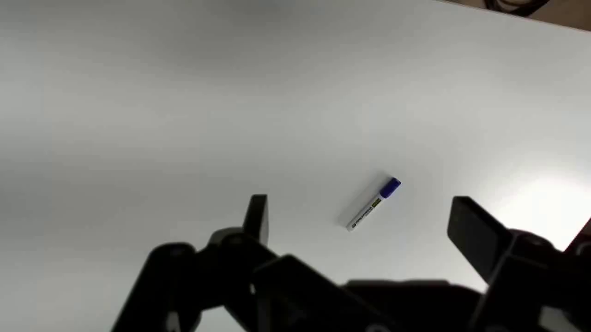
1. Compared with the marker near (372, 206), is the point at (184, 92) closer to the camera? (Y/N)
Y
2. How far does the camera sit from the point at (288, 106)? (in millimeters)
500 mm
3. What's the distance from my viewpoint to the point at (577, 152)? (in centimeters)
62 cm
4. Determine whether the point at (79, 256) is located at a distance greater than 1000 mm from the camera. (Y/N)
N
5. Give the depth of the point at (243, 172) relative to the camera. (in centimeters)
55 cm
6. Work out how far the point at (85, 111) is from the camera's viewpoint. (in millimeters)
467 mm
